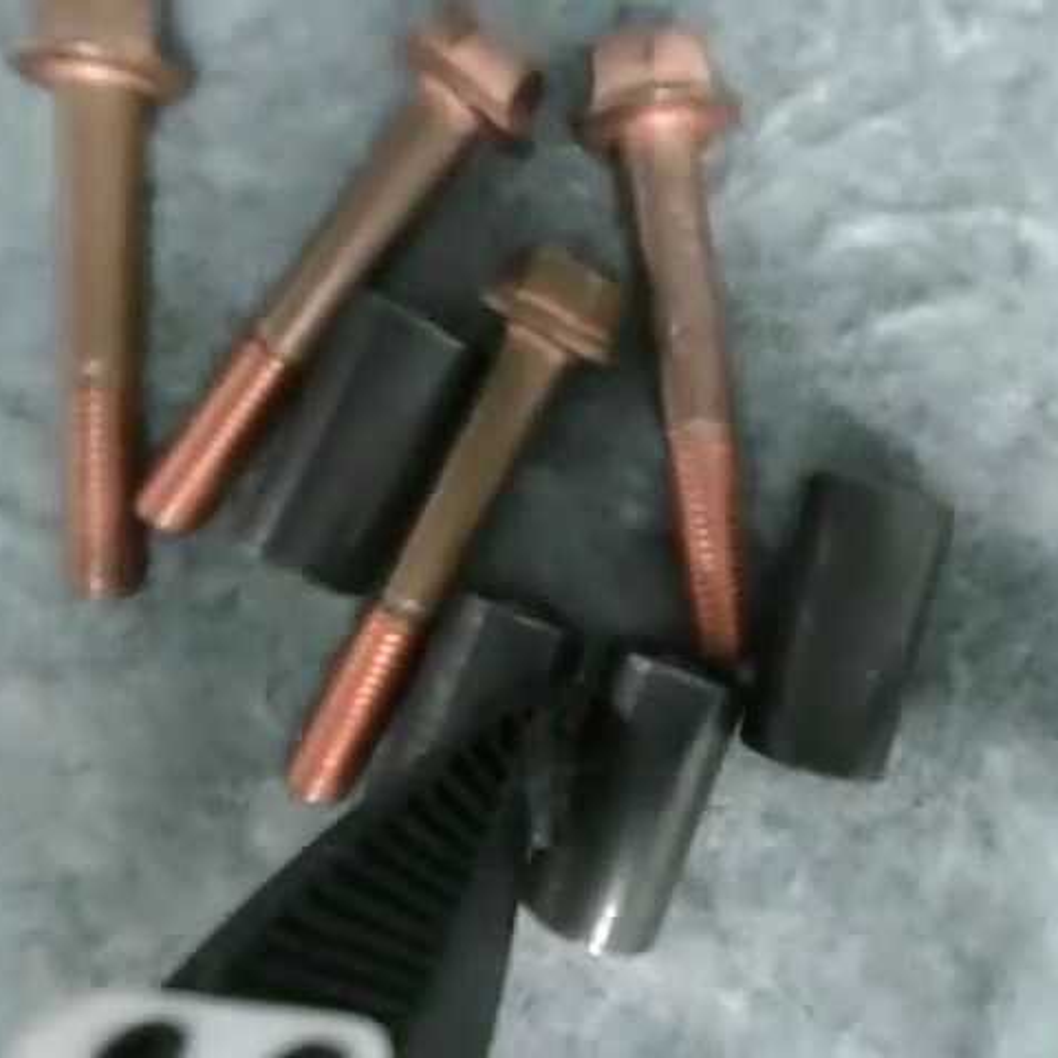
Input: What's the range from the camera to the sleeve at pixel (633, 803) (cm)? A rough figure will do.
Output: Roughly 12 cm.
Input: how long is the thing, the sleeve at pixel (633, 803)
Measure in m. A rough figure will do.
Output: Maybe 0.03 m.
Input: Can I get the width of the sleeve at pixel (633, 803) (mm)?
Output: Close to 15 mm.
